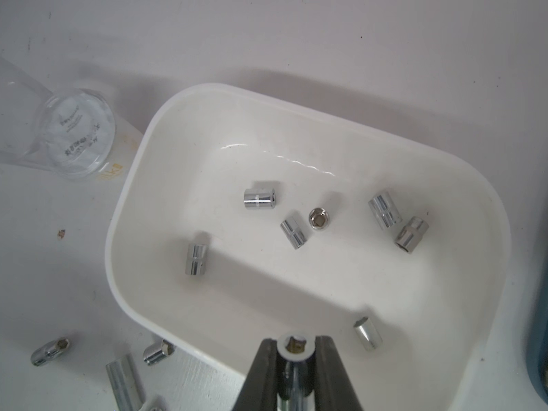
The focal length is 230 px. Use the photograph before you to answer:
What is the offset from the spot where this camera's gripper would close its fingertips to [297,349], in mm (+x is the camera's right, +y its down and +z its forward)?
(3, -5, -12)

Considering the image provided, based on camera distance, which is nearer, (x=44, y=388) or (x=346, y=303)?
(x=346, y=303)

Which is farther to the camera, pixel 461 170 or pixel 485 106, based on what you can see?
pixel 485 106

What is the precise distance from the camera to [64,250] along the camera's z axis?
0.789ft

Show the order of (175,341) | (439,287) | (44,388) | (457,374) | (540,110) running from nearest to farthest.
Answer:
1. (457,374)
2. (175,341)
3. (439,287)
4. (540,110)
5. (44,388)

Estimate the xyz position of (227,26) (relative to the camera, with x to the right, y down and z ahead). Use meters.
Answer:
(-0.050, -0.178, 0.250)

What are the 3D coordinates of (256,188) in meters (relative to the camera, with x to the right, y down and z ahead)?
(-0.016, -0.014, 0.218)

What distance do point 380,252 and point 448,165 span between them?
0.277 ft

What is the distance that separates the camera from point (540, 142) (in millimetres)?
191

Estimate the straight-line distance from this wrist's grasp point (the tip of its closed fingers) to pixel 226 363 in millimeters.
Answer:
73

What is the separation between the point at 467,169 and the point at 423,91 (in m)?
0.115

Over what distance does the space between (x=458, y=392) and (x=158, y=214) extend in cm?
23.1

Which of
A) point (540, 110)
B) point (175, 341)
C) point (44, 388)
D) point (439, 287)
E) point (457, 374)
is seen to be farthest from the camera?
point (44, 388)

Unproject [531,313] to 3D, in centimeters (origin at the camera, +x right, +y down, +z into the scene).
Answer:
(19.9, 7.8, 17.5)

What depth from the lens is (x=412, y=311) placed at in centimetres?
18.5

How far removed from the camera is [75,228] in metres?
0.242

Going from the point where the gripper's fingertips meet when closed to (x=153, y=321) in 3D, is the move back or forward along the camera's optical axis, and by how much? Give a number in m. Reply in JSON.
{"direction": "forward", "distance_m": 0.062}

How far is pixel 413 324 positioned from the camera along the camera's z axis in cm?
18.4

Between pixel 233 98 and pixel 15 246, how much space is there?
0.957 ft

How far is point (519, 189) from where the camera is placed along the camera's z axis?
0.188 meters

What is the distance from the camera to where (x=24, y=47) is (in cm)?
28.9

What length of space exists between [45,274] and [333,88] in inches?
13.61

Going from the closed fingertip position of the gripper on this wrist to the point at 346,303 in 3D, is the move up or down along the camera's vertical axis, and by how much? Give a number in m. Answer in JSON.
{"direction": "down", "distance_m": 0.024}

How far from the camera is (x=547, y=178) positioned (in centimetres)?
18.7

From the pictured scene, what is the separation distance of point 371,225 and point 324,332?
0.308 ft

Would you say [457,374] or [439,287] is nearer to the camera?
[457,374]

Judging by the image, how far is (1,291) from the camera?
0.247 meters
